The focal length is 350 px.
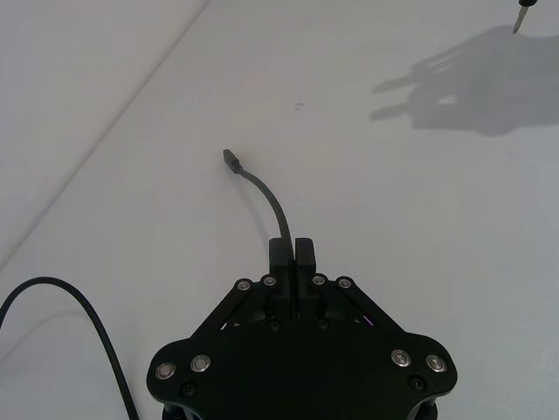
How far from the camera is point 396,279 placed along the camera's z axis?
206 mm

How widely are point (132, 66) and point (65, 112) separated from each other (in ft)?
0.38

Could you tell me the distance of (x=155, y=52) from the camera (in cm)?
49.7

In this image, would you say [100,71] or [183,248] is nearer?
[183,248]

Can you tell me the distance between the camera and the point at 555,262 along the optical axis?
184 millimetres

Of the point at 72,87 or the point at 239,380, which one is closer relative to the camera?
the point at 239,380

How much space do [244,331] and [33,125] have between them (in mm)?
430

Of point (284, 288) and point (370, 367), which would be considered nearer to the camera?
point (370, 367)

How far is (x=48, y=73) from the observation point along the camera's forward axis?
15.97 inches

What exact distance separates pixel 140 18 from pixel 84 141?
0.617 ft

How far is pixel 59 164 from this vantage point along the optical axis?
0.44 m

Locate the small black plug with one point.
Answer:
[230,157]

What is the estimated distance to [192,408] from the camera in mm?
88

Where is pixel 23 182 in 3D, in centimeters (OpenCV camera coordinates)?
(-30.5, -3.5, 40.6)

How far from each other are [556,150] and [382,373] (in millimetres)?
206

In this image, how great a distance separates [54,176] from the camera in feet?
1.43

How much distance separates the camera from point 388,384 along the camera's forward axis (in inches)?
3.67

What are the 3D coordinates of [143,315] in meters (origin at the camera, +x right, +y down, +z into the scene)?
(-0.101, 0.078, 0.256)
